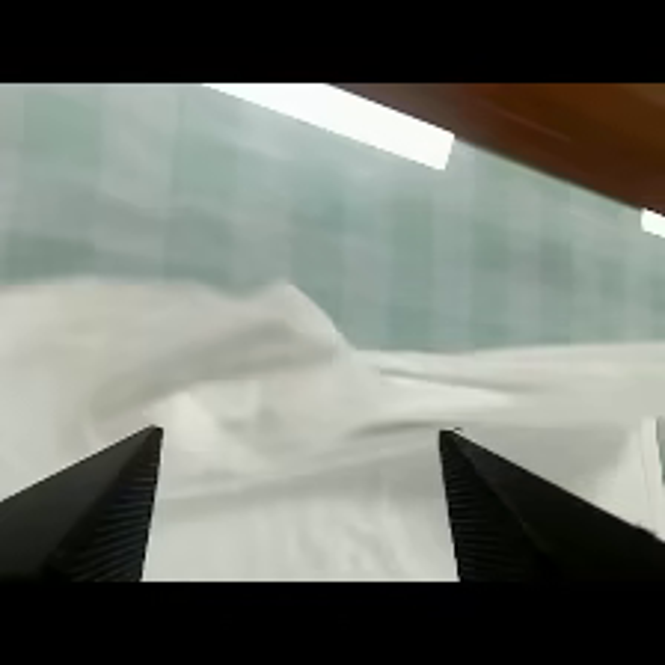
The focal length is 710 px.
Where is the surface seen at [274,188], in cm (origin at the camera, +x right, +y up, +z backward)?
(-2.0, 8.9, -40.7)

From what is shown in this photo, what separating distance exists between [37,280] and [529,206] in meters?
0.37

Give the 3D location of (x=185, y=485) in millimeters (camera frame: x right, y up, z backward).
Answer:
(-63, -72, -363)

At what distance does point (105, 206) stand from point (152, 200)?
25mm

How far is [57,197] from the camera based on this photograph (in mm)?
336

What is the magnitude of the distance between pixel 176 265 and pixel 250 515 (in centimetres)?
13.9

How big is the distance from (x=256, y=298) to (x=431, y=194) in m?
0.16

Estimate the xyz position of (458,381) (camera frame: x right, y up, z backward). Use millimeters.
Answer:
(100, -25, -481)

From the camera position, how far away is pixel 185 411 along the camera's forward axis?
14.39 inches

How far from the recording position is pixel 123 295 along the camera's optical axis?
35.1cm

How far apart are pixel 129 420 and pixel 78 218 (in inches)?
3.94

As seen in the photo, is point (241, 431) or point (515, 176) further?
point (515, 176)

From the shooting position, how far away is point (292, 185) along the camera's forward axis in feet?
1.36

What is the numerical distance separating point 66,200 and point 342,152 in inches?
6.90

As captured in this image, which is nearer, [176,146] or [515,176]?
[176,146]

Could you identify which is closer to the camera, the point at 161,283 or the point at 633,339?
the point at 161,283

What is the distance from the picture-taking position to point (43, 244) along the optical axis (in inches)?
13.01

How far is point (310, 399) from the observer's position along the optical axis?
0.41 metres

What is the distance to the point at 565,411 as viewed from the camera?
0.55 metres

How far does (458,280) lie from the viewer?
0.49 metres

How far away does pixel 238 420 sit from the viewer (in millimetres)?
383
